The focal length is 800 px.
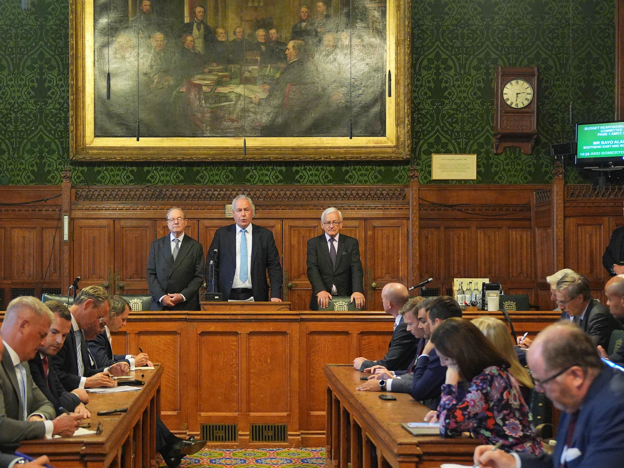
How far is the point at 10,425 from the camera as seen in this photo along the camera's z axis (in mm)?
3255

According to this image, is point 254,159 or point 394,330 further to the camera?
point 254,159

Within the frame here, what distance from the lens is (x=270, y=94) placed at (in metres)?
10.0

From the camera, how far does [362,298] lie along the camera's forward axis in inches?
296

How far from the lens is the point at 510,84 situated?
10.2 m

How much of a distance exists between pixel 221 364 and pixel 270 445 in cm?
79

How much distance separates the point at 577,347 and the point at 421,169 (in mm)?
7780

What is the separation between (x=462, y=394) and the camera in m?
3.51

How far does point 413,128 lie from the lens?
33.6 ft

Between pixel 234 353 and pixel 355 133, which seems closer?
pixel 234 353

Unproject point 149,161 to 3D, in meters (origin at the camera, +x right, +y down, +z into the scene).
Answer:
(-2.06, -0.92, 9.97)

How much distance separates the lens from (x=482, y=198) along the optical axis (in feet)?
33.4

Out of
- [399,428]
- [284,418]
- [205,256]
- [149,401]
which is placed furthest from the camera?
[205,256]

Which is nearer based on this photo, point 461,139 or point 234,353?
point 234,353

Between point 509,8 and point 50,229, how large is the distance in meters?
6.45

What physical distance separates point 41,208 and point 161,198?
5.03 feet

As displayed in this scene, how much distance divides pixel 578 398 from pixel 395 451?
1.06 m

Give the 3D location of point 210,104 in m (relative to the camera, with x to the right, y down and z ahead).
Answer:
(-1.28, -1.63, 9.97)

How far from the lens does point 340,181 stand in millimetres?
10195

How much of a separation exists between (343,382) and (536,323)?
9.52 ft

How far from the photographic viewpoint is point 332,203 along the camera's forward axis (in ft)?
32.5

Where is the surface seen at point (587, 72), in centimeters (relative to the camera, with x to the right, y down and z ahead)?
(346, -204, 1028)

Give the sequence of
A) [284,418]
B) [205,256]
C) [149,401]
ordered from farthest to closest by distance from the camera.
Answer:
1. [205,256]
2. [284,418]
3. [149,401]
